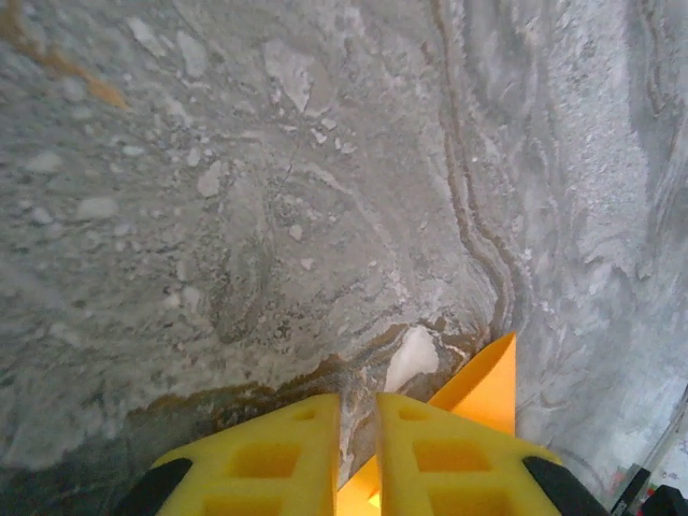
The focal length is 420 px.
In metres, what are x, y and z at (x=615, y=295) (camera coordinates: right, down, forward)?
(0.141, 0.019, 0.221)

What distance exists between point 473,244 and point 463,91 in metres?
0.040

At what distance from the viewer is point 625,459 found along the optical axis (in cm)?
38.7

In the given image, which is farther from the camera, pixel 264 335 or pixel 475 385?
pixel 475 385

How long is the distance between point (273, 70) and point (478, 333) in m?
0.099

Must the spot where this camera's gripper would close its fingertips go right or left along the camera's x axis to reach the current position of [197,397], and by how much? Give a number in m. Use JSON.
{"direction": "left", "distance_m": 0.027}

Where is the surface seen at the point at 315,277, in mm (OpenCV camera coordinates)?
(-7, 4, 82)

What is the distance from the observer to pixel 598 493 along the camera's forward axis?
1.123 feet

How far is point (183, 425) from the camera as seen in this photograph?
71 millimetres

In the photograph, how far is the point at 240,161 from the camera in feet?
0.214

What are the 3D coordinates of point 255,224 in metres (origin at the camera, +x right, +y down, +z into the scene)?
(-0.016, -0.006, 0.070)

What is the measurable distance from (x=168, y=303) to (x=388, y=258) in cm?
4.8

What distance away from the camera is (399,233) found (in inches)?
3.71

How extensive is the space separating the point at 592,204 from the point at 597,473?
0.256 metres

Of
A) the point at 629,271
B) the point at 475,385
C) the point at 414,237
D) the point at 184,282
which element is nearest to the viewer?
the point at 184,282

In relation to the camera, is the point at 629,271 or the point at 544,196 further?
the point at 629,271

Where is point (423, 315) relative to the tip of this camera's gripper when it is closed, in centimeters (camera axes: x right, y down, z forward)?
(1.8, -2.0, 1.6)

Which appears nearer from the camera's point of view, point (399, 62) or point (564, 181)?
point (399, 62)

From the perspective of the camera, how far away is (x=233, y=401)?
7.7 centimetres

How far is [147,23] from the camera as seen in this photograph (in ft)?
0.171

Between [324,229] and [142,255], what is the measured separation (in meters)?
0.032

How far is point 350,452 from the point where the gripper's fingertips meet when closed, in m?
0.017

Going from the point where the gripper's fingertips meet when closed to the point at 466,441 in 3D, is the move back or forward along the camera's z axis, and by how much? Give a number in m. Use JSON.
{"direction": "back", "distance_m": 0.023}

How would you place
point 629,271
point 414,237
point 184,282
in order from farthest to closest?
1. point 629,271
2. point 414,237
3. point 184,282

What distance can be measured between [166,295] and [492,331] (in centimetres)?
10.7

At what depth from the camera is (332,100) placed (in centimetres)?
7.3

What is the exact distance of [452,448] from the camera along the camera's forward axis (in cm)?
7.1
